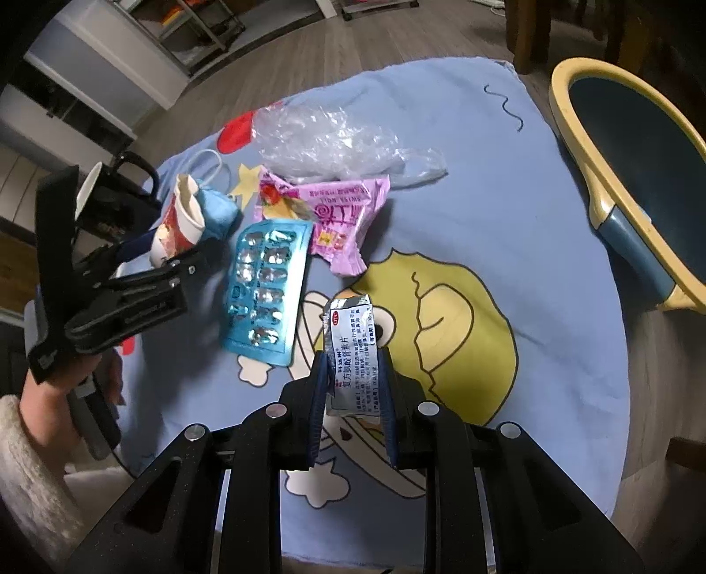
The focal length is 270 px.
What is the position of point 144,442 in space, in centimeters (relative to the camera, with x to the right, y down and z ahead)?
(-22.4, 16.1, 19.2)

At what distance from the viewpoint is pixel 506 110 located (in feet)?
0.483

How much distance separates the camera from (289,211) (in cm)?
18.4

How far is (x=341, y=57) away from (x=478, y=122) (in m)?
0.792

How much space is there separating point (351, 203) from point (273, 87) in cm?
87.4

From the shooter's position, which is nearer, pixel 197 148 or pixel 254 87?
pixel 197 148

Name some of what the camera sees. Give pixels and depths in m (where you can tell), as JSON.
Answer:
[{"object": "crumpled clear plastic bag", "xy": [335, 141]}, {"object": "pink snack wrapper", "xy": [335, 212], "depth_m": 0.159}, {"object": "yellow-rimmed blue stool", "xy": [618, 168]}, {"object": "silver foil sachet", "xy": [350, 348], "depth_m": 0.118}, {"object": "blue blister pack", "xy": [264, 282], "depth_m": 0.174}, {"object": "blue face mask", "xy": [216, 207], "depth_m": 0.196}]

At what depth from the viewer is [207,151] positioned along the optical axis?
0.804 feet

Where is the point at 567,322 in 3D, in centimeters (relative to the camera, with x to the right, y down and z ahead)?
(11.3, 1.7, 11.1)

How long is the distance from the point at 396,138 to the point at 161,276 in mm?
175

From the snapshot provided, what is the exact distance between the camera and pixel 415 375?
14.1 centimetres

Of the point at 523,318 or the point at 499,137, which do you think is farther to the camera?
the point at 499,137

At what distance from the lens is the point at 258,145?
0.164 metres

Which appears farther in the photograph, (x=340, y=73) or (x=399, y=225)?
(x=340, y=73)

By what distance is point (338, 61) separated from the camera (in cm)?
62.3

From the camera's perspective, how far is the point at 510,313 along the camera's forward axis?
4.97 inches

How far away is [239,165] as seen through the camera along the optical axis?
0.738 feet

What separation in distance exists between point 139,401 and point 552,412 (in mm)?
355
